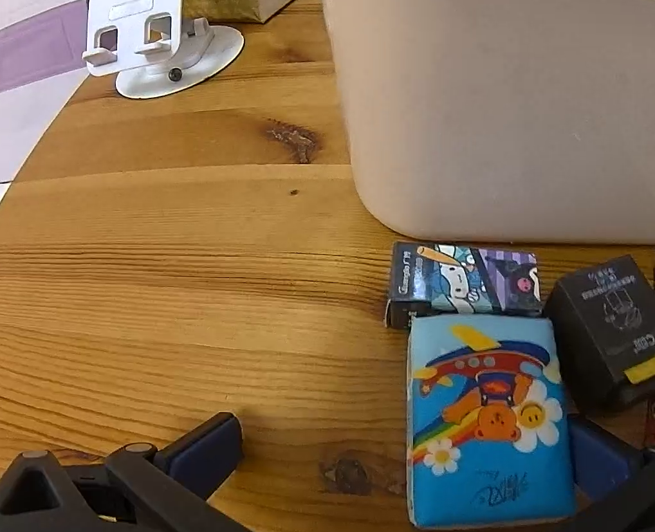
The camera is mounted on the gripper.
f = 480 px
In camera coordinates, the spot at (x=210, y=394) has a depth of 16.4cm.
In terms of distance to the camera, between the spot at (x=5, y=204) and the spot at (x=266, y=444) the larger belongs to the spot at (x=5, y=204).
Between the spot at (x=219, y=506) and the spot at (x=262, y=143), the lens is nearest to the spot at (x=219, y=506).
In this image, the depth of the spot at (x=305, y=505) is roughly 13.8cm.
